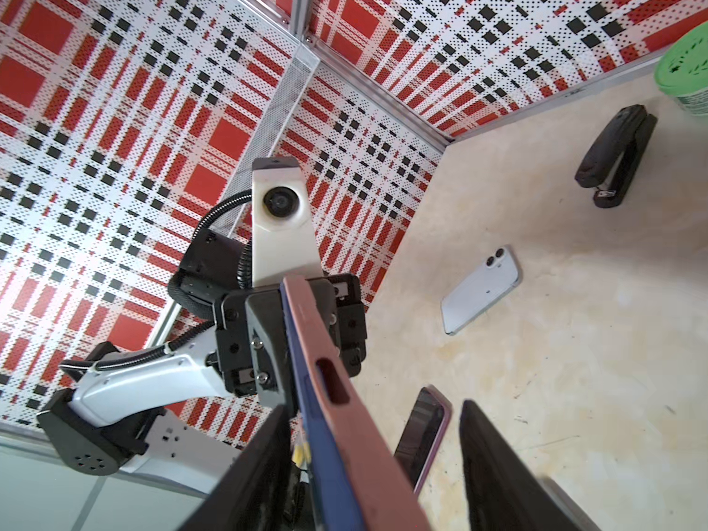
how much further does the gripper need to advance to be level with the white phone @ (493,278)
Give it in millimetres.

319 mm

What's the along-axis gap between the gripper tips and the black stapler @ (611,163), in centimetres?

26.7 cm

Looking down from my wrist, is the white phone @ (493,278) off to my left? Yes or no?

no

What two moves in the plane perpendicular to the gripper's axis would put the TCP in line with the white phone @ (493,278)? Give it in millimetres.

right: 181 mm and down: 155 mm

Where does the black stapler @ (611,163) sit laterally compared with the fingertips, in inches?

right: 10.1 in

